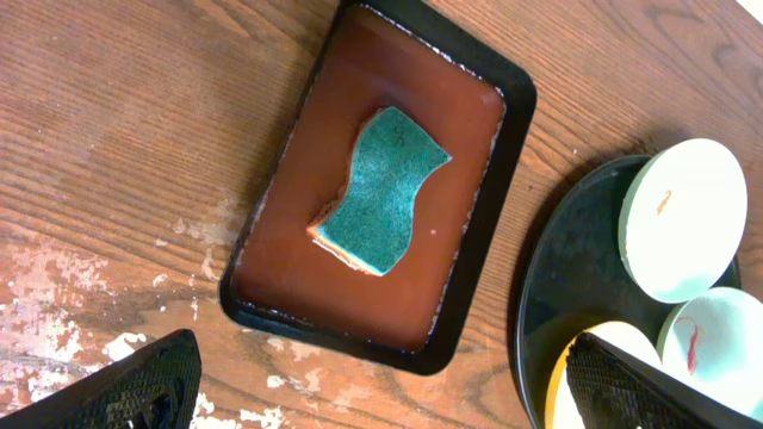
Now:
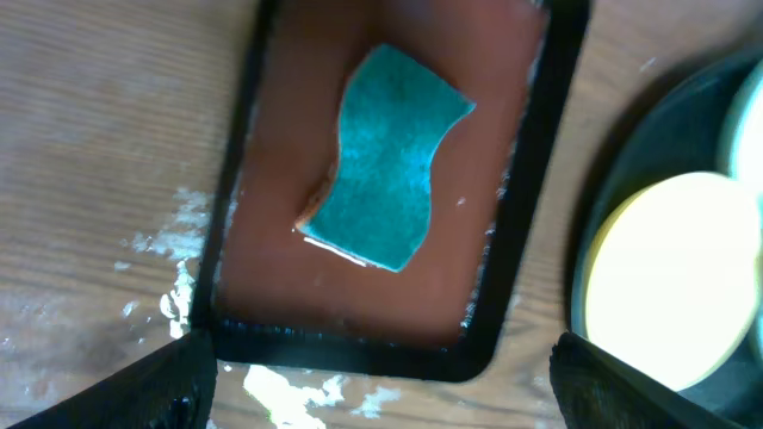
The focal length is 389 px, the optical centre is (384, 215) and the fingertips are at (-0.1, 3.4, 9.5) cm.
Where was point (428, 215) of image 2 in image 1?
[410, 234]
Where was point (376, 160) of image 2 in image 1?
[377, 186]
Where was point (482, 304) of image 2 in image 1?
[443, 316]
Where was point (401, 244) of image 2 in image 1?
[388, 253]
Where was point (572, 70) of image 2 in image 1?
[521, 146]
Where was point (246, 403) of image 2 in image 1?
[235, 380]
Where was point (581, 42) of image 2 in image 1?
[526, 126]
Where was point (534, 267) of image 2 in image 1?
[486, 295]
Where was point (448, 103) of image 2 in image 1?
[433, 153]
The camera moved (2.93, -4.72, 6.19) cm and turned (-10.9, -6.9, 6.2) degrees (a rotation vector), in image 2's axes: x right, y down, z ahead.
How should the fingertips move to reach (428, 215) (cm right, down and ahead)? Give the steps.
Same point in image 1: (410, 234)
Lens distortion: small
Without the rotation = (410, 234) rotated by (10.9, 6.9, -6.2) degrees = (456, 154)
Parallax in y = 154 - 215 = -61 px
Pixels from centre = 154 - 215 = -61 px
Depth = (focal length × move down - pixels from centre × move ahead) / parallax = (389 × (-4.72) - (-61) × 6.19) / (-61) = (-1836.08 - (-377.59)) / (-61) = -1458.49 / (-61) = 23.9 cm
Right of the camera = (x - centre x) × depth / focal length = (428 - 384) × 23.9 / 389 = 2.7 cm
Down from the camera = (y - centre y) × depth / focal length = (215 - 215) × 23.9 / 389 = 0.0 cm
From the fingertips = (right, down, depth) - fingertips = (2.7, 0.0, 23.9) - (-0.1, 3.4, 9.5) = (2.8, -3.4, 14.4) cm
Between the fingers? no
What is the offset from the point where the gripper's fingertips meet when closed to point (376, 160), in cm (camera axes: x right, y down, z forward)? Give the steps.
Same point in image 1: (377, 186)
Lens distortion: small
Without the rotation = (377, 186) rotated by (10.9, 6.9, -6.2) degrees = (417, 108)
Parallax in y = 108 - 160 = -52 px
Pixels from centre = 108 - 215 = -107 px
Depth = (focal length × move down - pixels from centre × move ahead) / parallax = (389 × (-4.72) - (-107) × 6.19) / (-52) = (-1836.08 - (-662.33)) / (-52) = -1173.75 / (-52) = 22.6 cm
Right of the camera = (x - centre x) × depth / focal length = (376 - 384) × 22.6 / 389 = -0.5 cm
Down from the camera = (y - centre y) × depth / focal length = (160 - 215) × 22.6 / 389 = -3.2 cm
From the fingertips = (right, down, depth) - fingertips = (-0.5, -3.2, 22.6) - (-0.1, 3.4, 9.5) = (-0.4, -6.6, 13.1) cm
Between the fingers? no
